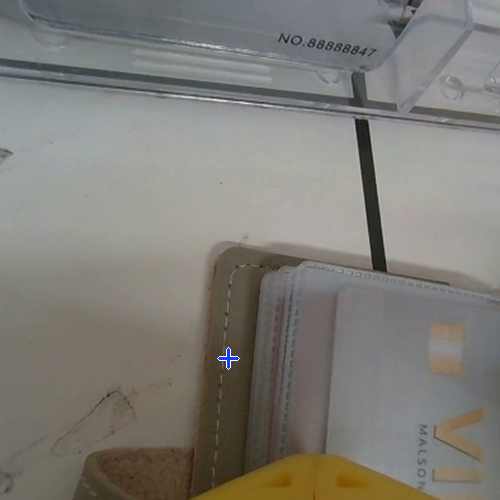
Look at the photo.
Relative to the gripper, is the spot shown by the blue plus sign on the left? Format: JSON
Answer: {"estimate": true}
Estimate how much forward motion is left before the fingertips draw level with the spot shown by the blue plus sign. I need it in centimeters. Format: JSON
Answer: {"estimate_cm": 1.6}
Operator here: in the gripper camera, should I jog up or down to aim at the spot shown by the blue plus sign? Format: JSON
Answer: {"estimate": "up"}
